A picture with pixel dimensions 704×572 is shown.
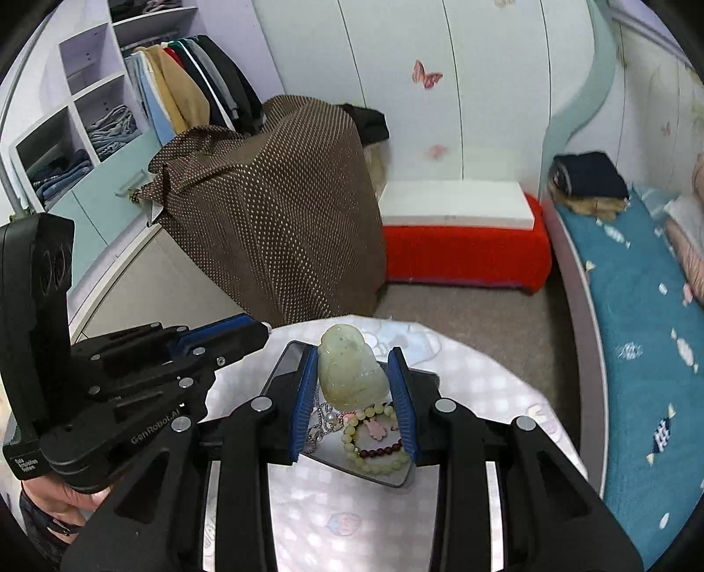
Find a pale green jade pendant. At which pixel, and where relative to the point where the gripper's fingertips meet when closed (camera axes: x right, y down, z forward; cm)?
[350,372], offset (-0.2, 0.2, -1.3)

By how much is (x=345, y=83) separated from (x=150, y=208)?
2.970 feet

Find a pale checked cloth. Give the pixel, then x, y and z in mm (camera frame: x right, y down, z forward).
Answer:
(484, 383), at (134, 98, 239)

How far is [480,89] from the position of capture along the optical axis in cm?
77.2

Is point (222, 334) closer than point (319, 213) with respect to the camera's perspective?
Yes

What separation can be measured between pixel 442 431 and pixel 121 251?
38.69 inches

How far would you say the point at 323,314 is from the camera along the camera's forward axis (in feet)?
2.387

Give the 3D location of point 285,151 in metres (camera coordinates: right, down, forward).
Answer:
(-0.156, -0.318, 0.573)

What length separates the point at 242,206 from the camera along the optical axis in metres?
0.562

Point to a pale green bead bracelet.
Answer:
(374, 467)

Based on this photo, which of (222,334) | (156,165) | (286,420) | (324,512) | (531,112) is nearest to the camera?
(286,420)

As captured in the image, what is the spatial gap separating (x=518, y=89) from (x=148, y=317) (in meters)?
1.559

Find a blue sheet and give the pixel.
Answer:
[638,330]

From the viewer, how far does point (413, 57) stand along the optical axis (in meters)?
0.759

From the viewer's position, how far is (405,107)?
0.942 m

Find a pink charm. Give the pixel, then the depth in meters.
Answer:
(376,429), 0.230 meters

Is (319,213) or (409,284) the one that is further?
(409,284)

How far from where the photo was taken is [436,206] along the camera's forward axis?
1.009 metres

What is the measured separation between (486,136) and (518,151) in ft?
0.516

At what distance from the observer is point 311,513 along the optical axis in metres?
0.189

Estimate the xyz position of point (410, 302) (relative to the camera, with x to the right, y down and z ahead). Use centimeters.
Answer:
(26.6, 7.0, 120.7)

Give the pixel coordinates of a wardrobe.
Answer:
(88,132)

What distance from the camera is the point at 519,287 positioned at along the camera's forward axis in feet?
3.570
